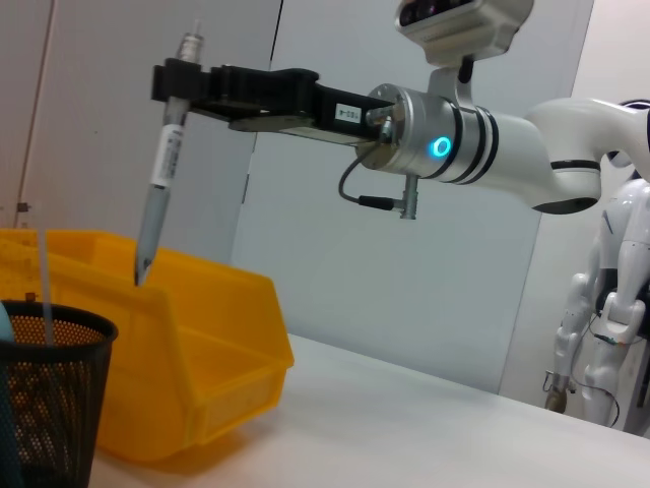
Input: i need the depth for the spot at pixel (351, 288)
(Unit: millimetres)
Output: 843 millimetres
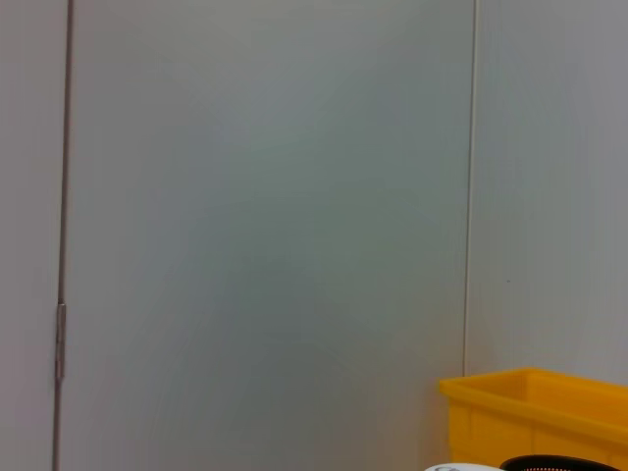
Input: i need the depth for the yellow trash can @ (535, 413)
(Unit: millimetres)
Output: 473 millimetres
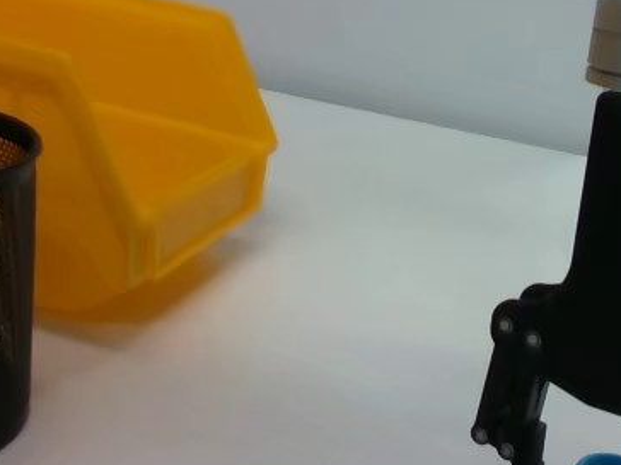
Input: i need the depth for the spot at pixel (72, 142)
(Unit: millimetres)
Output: 417 millimetres
